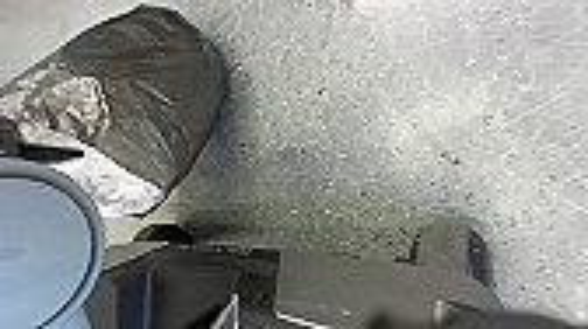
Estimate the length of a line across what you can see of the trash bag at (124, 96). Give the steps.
True span ≈ 23.3 cm
Edge pixels: (71, 43), (190, 162)
Apparent span = √((190 − 71)² + (162 − 43)²) = 168 px
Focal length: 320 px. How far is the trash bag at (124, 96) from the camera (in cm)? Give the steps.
Distance = focal length × true span ÷ apparent span = 320 × 23.3 ÷ 168 = 44.4 cm
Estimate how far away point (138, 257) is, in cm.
48.4
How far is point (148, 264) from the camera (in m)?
0.469
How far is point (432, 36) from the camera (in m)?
0.423
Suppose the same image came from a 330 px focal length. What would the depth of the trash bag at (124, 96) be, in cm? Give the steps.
Distance = focal length × true span ÷ apparent span = 330 × 23.3 ÷ 168 = 45.8 cm
